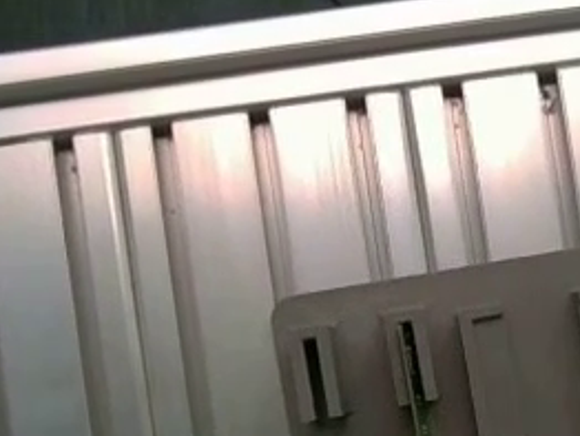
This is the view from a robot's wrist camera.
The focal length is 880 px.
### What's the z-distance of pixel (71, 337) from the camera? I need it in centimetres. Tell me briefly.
36.9 cm or so.

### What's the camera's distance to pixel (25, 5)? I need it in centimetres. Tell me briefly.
Looks like 130.2 cm.

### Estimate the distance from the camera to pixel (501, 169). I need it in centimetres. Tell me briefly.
35.6 cm, roughly.

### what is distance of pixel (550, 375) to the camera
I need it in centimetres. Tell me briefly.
Maybe 33.0 cm.

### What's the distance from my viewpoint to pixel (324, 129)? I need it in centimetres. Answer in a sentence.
I'd estimate 36.9 cm.

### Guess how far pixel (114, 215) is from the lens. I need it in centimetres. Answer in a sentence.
The depth is 37.6 cm.

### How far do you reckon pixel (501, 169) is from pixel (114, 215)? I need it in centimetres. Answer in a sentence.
I get 15.8 cm.

